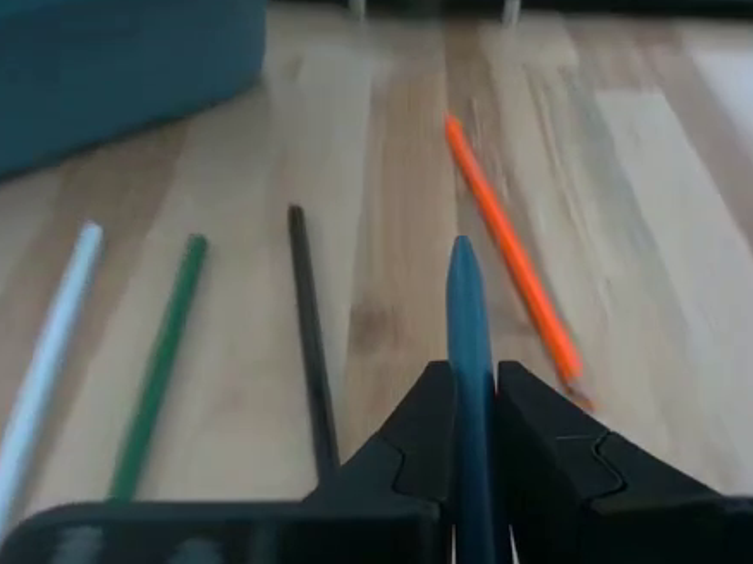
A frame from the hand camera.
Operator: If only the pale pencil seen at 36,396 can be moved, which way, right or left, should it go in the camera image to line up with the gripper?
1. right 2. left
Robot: 1. right
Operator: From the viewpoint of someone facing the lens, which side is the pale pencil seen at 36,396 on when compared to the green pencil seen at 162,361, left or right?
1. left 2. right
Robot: 2. right
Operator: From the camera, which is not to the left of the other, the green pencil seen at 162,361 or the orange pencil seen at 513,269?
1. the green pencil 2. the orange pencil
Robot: 2. the orange pencil
